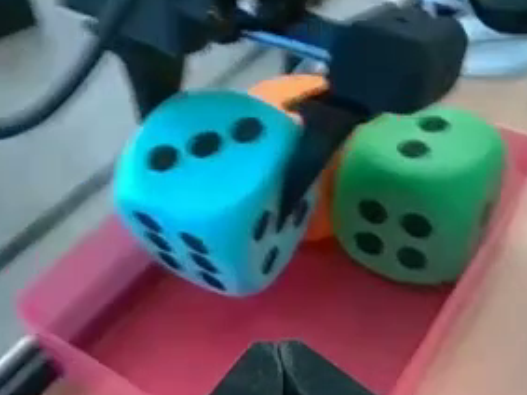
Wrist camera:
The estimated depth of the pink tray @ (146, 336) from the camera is 36.1 centimetres.
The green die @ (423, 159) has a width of 8.2 centimetres.
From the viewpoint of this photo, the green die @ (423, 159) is 32.0 centimetres away.
